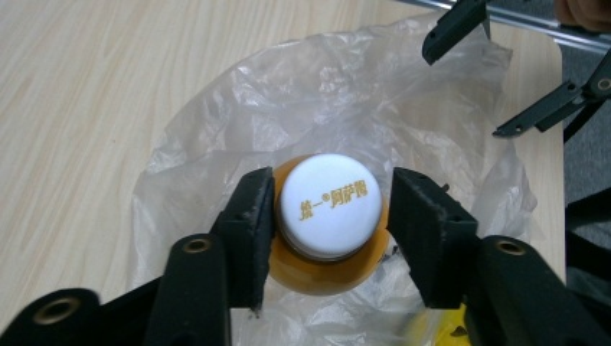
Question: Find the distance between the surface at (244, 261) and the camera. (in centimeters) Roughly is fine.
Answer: 7 centimeters

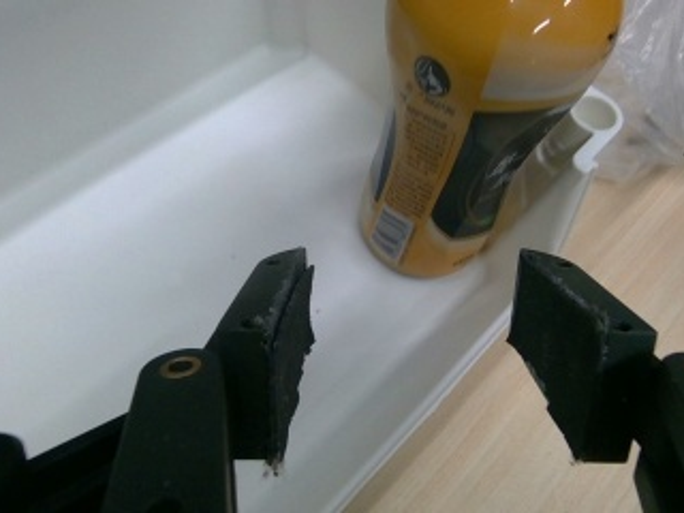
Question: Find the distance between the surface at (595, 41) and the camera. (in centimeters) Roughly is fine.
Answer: 10 centimeters

